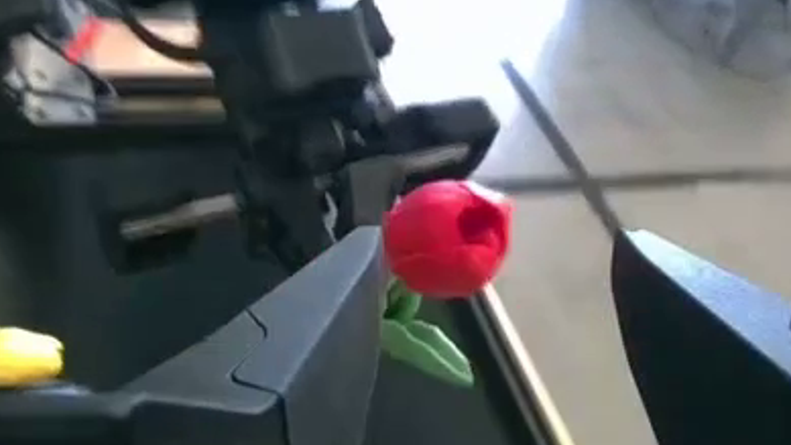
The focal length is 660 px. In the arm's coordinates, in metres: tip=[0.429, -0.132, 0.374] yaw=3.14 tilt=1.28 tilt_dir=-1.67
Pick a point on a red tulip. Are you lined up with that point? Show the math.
Red tulip: pixel (448, 222)
Spot straight below the gripper: below the picture
Offset right in the picture: about 0.013 m
Offset up in the picture: about 0.092 m
Picture right, in the arm's axes = (cos(yaw), sin(yaw)) = (cos(3.14), sin(3.14)) = (-1.000, 0.002)
Picture up, in the arm's axes = (-sin(yaw), cos(yaw)) = (-0.002, -1.000)
Move = offset right * picture right + offset up * picture up = 0.013 * (-1.000, 0.002) + 0.092 * (-0.002, -1.000) = (-0.013, -0.092) m
Target = tip + move = (0.429, -0.132) + (-0.013, -0.092) = (0.416, -0.224) m
Length of the move = sqrt((-0.013)^2 + (-0.092)^2) = 0.093 m
Lined up (within 0.02 m)? 0.093 >= 0.02, so no
